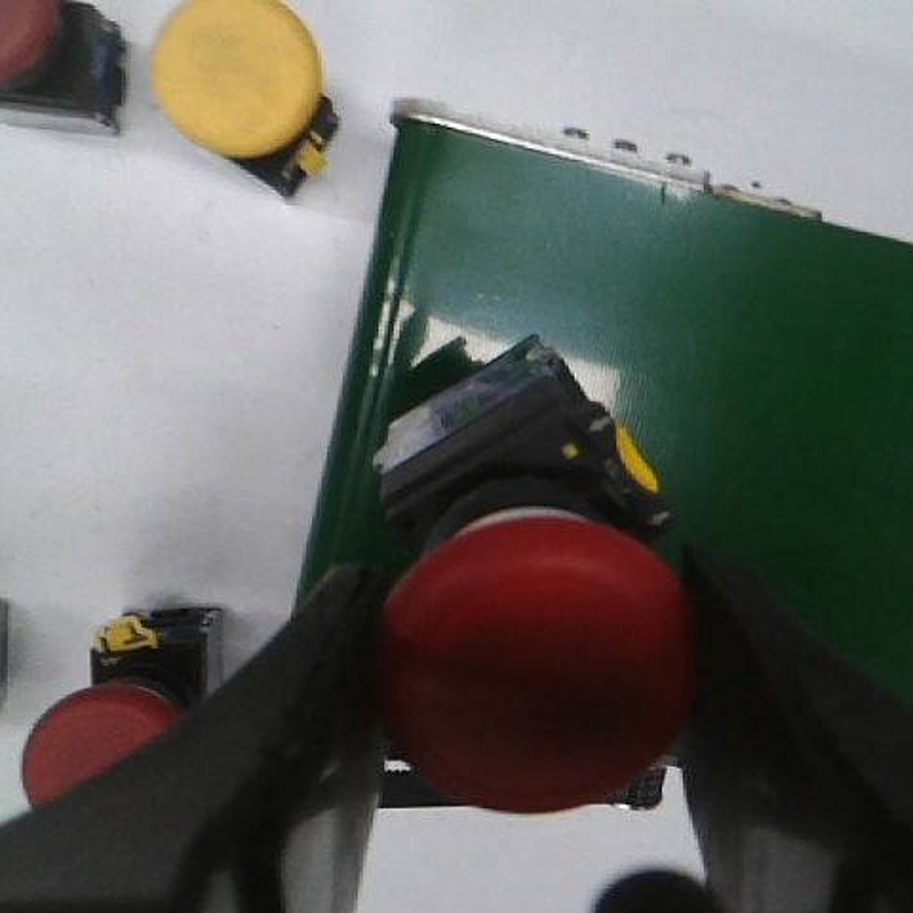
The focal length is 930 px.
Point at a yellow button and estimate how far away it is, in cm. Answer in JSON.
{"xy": [234, 61], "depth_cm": 21.3}
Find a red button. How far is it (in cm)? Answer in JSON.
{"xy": [99, 723], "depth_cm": 21.7}
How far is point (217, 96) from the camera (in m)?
0.213
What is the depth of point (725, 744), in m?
0.104
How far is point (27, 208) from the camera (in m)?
0.277
